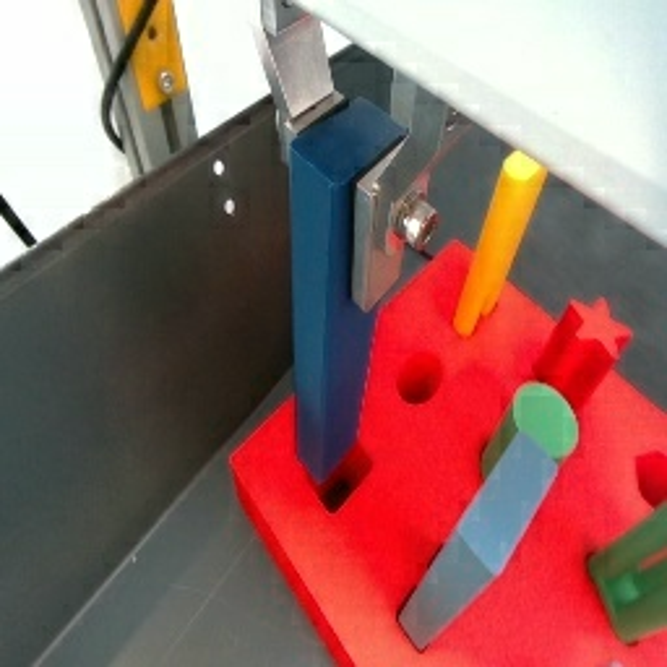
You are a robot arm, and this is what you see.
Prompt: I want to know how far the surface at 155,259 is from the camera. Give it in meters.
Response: The camera is 0.224 m from the surface at 155,259.

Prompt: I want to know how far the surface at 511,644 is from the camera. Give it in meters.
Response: The camera is 0.200 m from the surface at 511,644.

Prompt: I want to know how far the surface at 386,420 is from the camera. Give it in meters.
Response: The camera is 0.258 m from the surface at 386,420.

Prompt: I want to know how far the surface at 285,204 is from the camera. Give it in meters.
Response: The camera is 0.286 m from the surface at 285,204.

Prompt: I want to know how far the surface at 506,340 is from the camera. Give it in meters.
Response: The camera is 0.294 m from the surface at 506,340.

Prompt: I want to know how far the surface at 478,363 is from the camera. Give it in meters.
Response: The camera is 0.283 m from the surface at 478,363.

